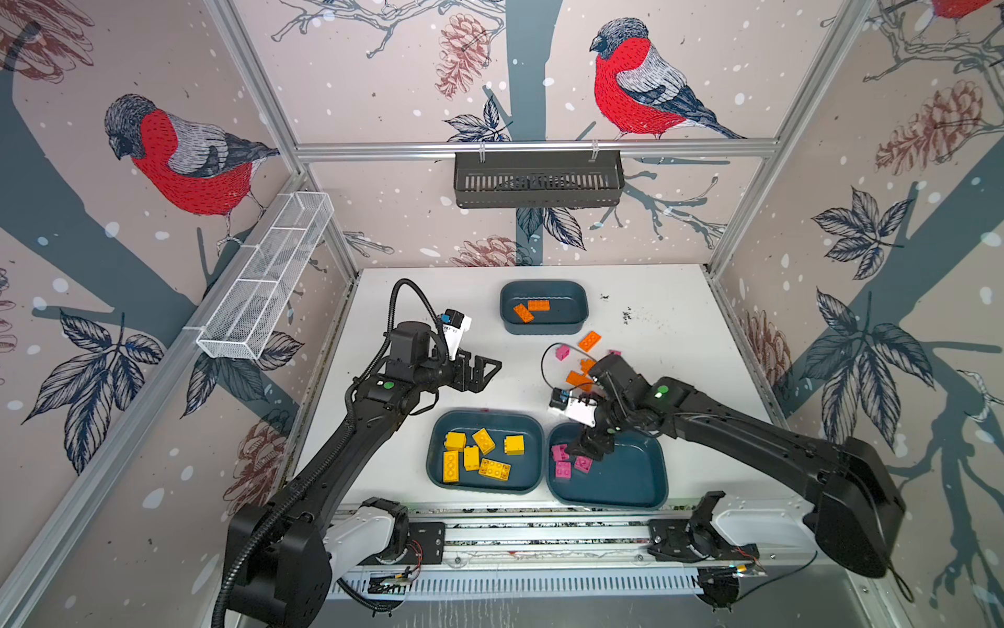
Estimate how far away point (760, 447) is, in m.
0.48
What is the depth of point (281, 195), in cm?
91.6
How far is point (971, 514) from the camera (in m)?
0.56
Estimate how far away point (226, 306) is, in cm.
69.8
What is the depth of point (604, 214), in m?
1.16
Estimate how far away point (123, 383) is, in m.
0.56
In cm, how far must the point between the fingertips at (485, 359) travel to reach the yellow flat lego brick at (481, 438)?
20.5
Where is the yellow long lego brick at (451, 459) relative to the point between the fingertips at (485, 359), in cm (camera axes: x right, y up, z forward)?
-8.0, -22.9, 4.6
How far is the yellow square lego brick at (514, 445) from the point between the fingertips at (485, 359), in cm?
21.2
